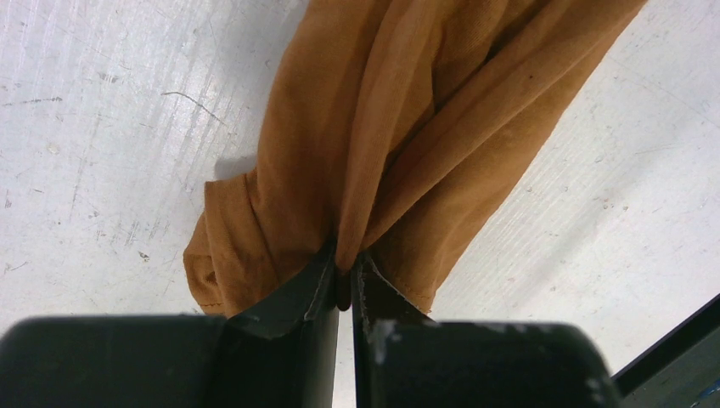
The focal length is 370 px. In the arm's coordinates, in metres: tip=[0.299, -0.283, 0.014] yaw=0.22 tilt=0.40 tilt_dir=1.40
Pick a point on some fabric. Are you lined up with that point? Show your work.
Fabric: at (426, 87)
Where the gripper would land: (344, 244)
Gap right in the image ≈ 0.026 m
Gap up in the image ≈ 0.065 m
Image right, in the arm's axes = (cos(yaw), sin(yaw)) = (cos(0.22), sin(0.22)) = (0.976, 0.218)
Image up, in the arm's axes = (-sin(yaw), cos(yaw)) = (-0.218, 0.976)
Move = gap right × image right + gap up × image up = 0.026 × (0.976, 0.218) + 0.065 × (-0.218, 0.976) = (0.011, 0.069) m
Goal = tip + move = (0.299, -0.283) + (0.011, 0.069) = (0.310, -0.214) m
Distance to move = √(0.011² + 0.069²) = 0.070 m
Lined up (within 0.02 m)? 0.070 ≥ 0.02, so no
